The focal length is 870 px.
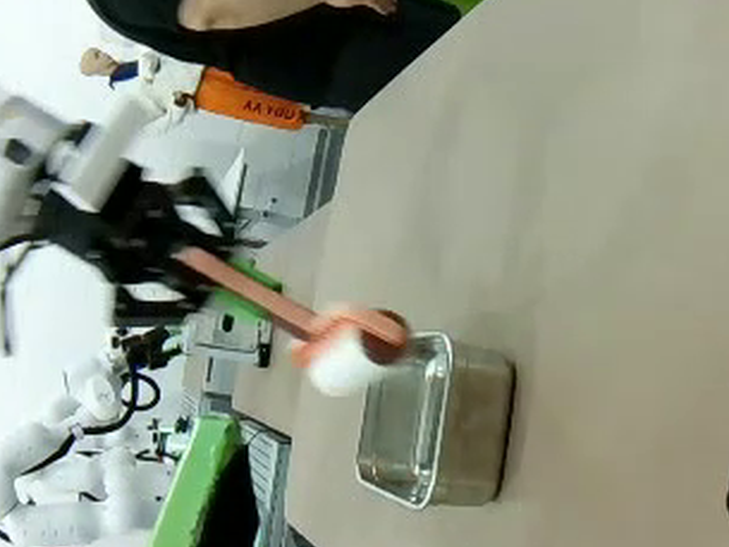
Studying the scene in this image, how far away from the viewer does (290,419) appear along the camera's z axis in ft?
7.40

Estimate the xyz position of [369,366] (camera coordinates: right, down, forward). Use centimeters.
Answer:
(0.2, 6.4, 59.3)

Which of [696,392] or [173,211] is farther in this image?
[173,211]

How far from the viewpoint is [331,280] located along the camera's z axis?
1179mm

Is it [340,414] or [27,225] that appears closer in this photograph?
[27,225]

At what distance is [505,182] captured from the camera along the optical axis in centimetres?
69.2

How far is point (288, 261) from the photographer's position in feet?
8.98

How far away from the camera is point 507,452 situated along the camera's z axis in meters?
0.60

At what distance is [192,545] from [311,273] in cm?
232.9

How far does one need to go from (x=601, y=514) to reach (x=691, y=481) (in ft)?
0.27

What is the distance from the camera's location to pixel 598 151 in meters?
0.56

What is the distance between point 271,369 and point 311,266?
0.36 meters

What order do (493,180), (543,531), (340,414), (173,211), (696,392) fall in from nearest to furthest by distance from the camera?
1. (696,392)
2. (543,531)
3. (173,211)
4. (493,180)
5. (340,414)

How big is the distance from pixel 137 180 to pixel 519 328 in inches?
11.35

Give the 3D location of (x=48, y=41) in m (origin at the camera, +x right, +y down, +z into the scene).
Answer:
(-1.847, -1.284, 4.669)

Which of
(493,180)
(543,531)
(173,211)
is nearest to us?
(543,531)

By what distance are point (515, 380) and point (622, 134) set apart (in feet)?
0.63

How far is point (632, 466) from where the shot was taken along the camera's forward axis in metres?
0.46

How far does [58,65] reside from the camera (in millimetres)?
4679

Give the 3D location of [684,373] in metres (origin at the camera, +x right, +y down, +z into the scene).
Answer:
(0.165, 0.054, 0.428)

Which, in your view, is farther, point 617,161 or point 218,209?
point 218,209

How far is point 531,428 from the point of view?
0.57 metres

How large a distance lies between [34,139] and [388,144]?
0.58 meters
